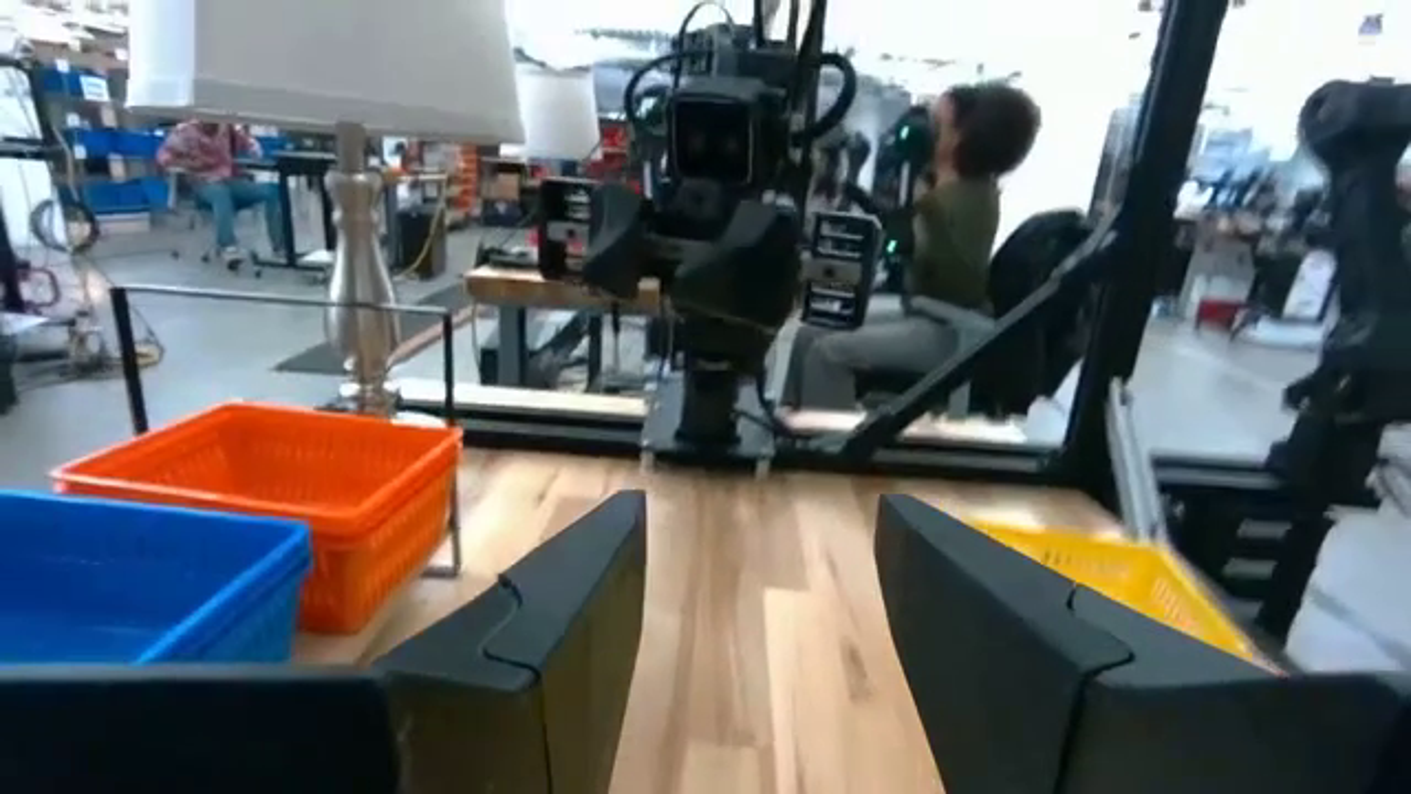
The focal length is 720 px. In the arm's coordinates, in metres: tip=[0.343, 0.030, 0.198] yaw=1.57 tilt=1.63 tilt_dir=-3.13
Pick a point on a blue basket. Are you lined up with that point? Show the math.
Blue basket: pixel (139, 583)
Going straight down, the gripper lands: below the image
Offset right in the image ≈ -0.262 m
Offset up in the image ≈ 0.182 m
Image right, in the arm's axes = (cos(yaw), sin(yaw)) = (cos(1.57), sin(1.57)) = (0.001, 1.000)
Image up, in the arm's axes = (-sin(yaw), cos(yaw)) = (-1.000, 0.001)
Move = offset right × image right + offset up × image up = -0.262 × (0.001, 1.000) + 0.182 × (-1.000, 0.001) = (-0.182, -0.262) m
Target = tip + move = (0.343, 0.030) + (-0.182, -0.262) = (0.161, -0.232) m
Distance to move = √((-0.182)² + (-0.262)²) = 0.319 m
Lined up (within 0.02 m)? 0.319 ≥ 0.02, so no
